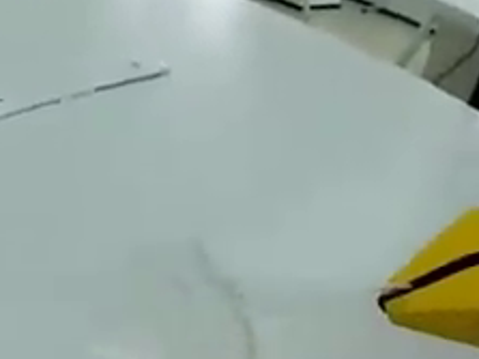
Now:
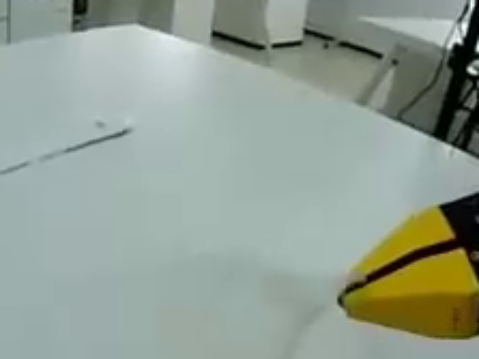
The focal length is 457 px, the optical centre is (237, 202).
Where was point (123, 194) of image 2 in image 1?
[152, 139]
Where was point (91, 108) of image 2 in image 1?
[124, 53]
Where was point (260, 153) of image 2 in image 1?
[294, 107]
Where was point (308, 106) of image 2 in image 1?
[344, 65]
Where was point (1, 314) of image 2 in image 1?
[19, 253]
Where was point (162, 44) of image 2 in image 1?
out of view
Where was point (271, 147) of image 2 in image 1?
[306, 102]
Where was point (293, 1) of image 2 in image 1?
out of view
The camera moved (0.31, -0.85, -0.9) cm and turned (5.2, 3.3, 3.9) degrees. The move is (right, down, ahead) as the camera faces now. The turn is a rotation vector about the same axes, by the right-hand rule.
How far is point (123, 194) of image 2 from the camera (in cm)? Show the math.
Match in image 1: (152, 139)
Lens distortion: small
Corrected for the turn = (152, 139) rotated by (-5.2, -3.3, -3.9) degrees = (123, 187)
Shift in y = 187 − 194 = -7 px, too small to triangulate
Estimated depth ≈ 49.7 cm
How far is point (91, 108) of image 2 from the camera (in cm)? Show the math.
Match in image 1: (124, 53)
Lens distortion: too large to triangulate
Estimated depth ≈ 68.6 cm
